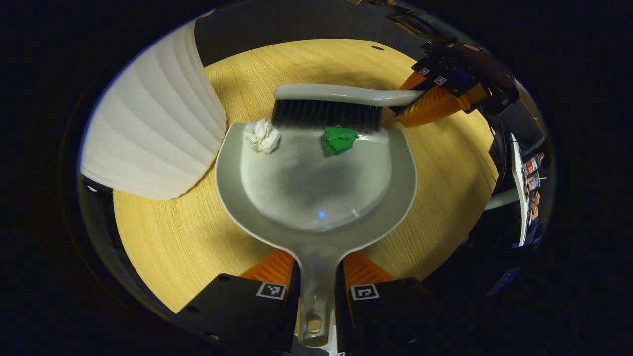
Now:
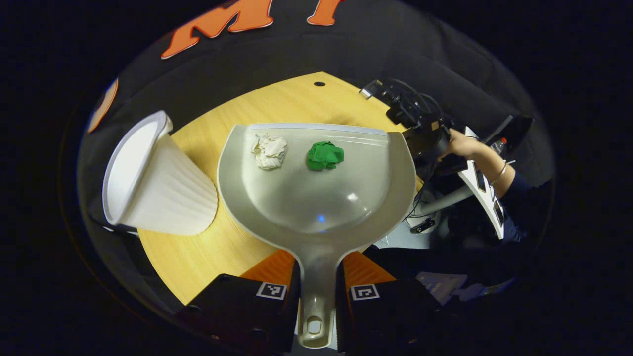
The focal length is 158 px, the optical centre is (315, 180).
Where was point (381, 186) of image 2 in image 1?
moved
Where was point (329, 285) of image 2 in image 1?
on the gripper
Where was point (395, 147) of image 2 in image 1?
moved
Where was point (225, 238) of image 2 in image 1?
[221, 216]
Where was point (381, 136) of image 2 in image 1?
moved
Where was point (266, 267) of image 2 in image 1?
on the gripper
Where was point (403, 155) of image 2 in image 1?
moved
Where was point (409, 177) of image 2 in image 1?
moved
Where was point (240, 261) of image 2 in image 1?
hidden
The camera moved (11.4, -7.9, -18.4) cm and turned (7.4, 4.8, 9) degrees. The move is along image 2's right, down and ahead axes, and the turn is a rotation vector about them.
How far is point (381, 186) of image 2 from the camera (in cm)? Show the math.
Match in image 1: it moved, so can't triangulate
Depth ~ 16.7 cm
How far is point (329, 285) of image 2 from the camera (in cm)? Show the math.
Match in image 1: it moves with the camera, so can't triangulate
Depth ~ 8.9 cm
